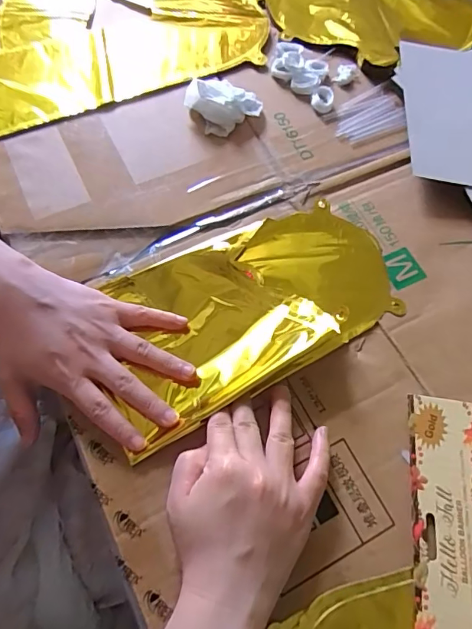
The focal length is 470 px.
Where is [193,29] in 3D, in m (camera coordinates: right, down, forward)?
(-0.047, -0.311, 0.513)

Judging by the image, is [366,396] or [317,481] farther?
[366,396]

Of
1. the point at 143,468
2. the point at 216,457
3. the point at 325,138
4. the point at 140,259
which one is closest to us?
the point at 216,457

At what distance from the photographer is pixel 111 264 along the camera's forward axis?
40.1 cm

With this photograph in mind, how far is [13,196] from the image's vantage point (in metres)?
0.418

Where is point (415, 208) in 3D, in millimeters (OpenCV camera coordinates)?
(168, -100, 443)

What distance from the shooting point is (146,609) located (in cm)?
29.8

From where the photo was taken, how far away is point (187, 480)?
299 mm

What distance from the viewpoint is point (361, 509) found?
32.7 centimetres

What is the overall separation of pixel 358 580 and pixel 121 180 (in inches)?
14.55

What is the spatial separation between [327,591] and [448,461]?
4.82 inches

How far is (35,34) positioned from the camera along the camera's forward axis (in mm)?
501

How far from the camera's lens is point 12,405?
13.48 inches

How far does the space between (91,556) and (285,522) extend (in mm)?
267

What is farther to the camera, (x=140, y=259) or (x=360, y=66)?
(x=360, y=66)

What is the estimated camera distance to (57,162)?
17.28 inches

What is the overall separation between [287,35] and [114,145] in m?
0.247

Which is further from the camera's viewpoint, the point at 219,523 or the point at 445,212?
the point at 445,212

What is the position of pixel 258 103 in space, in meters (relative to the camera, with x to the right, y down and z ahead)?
(0.022, -0.210, 0.467)

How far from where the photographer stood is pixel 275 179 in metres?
0.447

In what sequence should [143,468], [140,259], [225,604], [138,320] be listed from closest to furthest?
[225,604]
[143,468]
[138,320]
[140,259]

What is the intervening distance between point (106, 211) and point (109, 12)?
0.899 ft

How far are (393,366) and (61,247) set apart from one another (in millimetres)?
291
